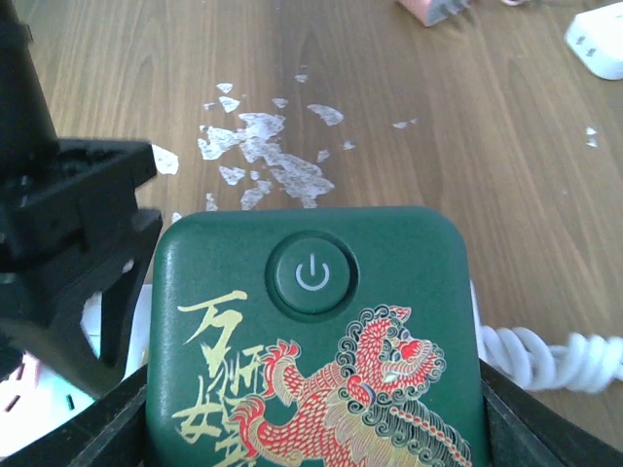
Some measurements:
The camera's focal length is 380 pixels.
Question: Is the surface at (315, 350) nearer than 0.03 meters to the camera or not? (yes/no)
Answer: no

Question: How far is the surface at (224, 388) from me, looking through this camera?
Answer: 0.063 meters

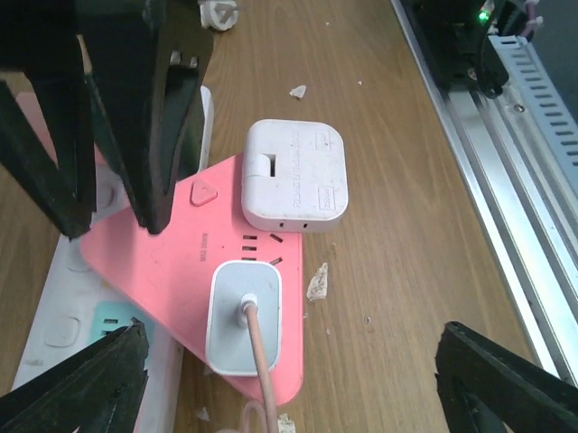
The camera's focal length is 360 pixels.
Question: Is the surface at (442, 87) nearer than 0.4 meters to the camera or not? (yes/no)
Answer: yes

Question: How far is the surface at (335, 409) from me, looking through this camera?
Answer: 0.212 meters

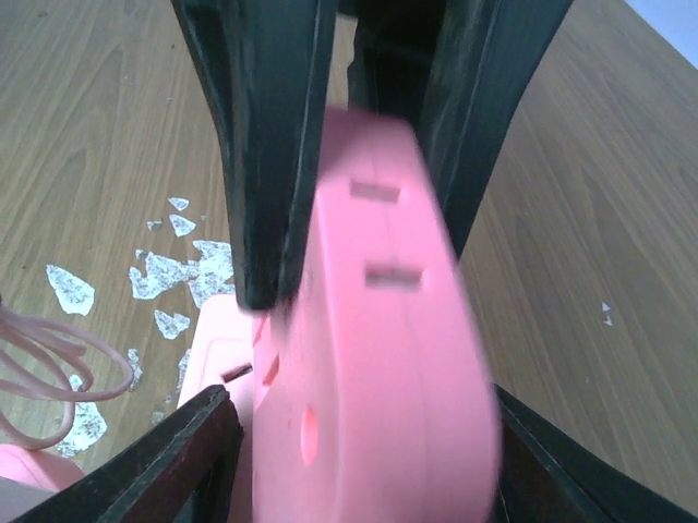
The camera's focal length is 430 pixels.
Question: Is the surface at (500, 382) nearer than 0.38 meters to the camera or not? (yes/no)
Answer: yes

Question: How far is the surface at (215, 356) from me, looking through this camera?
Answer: 0.107 meters

